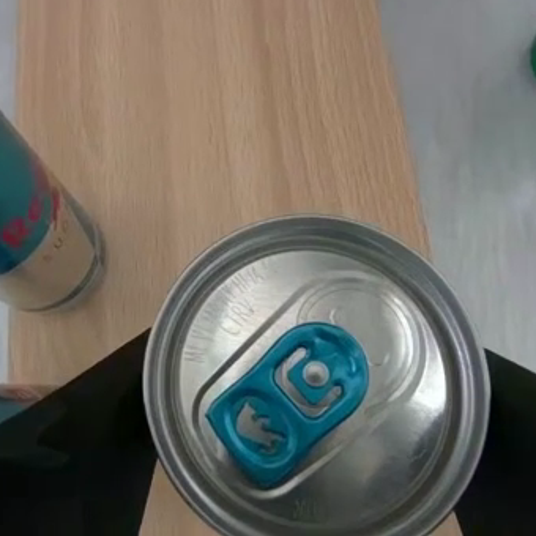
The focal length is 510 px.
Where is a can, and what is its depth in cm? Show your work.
Position in the image: (316, 380)
Endpoints: (144, 376), (486, 376)
Span in the image = 486 − 144 = 342 px
Actual span ≈ 5.1 cm
Depth = focal length × actual span ÷ span in the image = 510 × 5.1 ÷ 342 = 7.6 cm
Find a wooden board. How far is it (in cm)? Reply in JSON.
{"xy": [210, 114], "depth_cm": 25.9}
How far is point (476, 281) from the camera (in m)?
0.270
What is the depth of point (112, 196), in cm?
24.9
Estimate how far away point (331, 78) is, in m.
0.260
